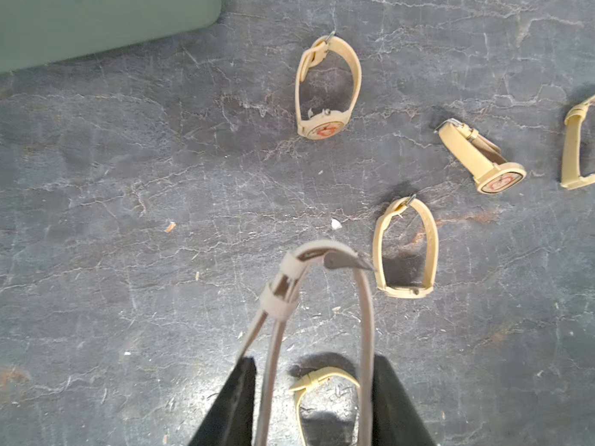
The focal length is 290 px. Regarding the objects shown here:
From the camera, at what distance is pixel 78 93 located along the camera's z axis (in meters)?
0.21

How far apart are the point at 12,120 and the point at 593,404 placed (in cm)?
53.8

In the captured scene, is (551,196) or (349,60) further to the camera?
(551,196)

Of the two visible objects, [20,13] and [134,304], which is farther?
[134,304]

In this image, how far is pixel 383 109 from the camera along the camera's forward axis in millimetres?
238

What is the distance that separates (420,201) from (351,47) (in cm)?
13.5

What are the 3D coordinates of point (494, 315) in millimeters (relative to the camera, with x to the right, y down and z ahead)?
(178, 78, 252)

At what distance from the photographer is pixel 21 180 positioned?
0.21m

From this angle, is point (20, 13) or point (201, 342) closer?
point (20, 13)

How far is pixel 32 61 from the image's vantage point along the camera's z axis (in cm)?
19.5

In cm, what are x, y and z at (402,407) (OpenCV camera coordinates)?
(2.3, 3.7, 6.1)

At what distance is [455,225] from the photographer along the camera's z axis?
247mm

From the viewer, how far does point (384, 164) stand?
0.784 ft

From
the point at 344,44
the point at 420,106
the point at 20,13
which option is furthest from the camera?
the point at 420,106

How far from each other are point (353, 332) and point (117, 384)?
0.589 ft

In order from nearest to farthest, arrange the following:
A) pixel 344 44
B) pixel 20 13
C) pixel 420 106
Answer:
1. pixel 20 13
2. pixel 344 44
3. pixel 420 106

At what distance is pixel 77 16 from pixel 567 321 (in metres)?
0.44

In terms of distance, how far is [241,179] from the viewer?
0.743 feet

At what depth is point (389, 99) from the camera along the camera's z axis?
0.24m

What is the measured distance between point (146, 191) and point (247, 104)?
3.83 inches

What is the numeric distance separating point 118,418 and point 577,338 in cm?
39.8

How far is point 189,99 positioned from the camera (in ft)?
0.73

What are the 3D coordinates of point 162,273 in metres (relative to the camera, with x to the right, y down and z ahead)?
(-0.099, 0.035, 0.221)
